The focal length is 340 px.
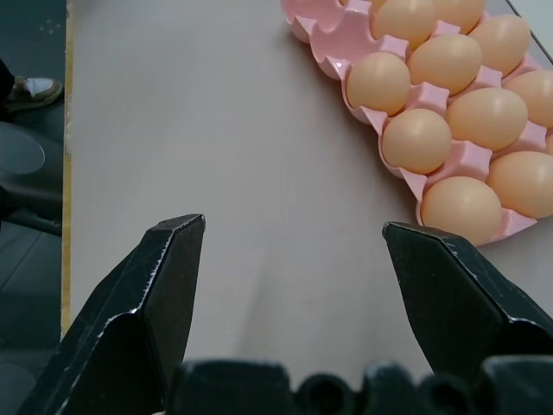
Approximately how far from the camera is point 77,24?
0.875ft

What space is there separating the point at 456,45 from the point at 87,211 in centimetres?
24.3

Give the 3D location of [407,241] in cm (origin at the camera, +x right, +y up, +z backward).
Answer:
(3.5, -0.9, -8.8)

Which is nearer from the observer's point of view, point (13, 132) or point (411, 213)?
point (411, 213)

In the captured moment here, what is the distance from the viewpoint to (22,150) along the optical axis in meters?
0.392

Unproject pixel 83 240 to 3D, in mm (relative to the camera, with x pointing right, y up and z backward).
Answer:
(-107, -20, -194)

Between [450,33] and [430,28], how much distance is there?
17 mm

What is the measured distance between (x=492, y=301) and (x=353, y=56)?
0.220 meters

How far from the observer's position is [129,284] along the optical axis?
0.061m

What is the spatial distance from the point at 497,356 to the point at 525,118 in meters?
0.182

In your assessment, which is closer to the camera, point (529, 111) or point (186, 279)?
point (186, 279)

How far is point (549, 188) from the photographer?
17.7 centimetres

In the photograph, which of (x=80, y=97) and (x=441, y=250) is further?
(x=80, y=97)

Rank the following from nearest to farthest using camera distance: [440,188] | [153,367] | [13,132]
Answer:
[153,367] < [440,188] < [13,132]

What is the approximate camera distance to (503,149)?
0.656ft

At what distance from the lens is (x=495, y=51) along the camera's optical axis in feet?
0.722

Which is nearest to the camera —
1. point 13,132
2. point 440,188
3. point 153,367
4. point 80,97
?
point 153,367

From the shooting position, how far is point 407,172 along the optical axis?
7.48 inches

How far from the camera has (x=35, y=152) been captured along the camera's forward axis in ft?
1.302

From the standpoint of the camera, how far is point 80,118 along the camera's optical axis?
229 millimetres

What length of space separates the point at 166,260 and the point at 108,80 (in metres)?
0.227

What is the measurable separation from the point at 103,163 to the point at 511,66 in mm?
274

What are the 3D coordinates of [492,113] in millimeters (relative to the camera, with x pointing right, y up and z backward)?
(125, 53, -191)
